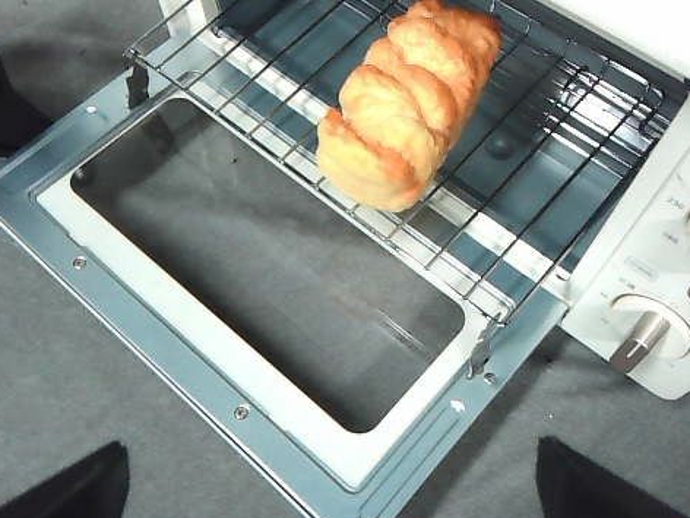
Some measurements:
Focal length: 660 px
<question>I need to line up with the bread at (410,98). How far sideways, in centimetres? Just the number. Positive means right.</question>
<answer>3.4</answer>
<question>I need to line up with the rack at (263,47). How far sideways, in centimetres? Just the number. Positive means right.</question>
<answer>-4.4</answer>
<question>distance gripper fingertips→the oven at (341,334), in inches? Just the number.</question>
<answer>10.0</answer>
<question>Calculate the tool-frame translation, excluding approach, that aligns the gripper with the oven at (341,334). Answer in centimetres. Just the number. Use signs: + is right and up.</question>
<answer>0.5, -8.2</answer>
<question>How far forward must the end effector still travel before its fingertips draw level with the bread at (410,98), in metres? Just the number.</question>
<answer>0.200</answer>
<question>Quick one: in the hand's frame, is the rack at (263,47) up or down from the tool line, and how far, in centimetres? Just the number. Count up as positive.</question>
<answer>7.1</answer>
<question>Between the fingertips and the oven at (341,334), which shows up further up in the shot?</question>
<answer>the oven at (341,334)</answer>
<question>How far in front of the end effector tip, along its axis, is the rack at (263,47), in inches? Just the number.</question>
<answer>14.0</answer>
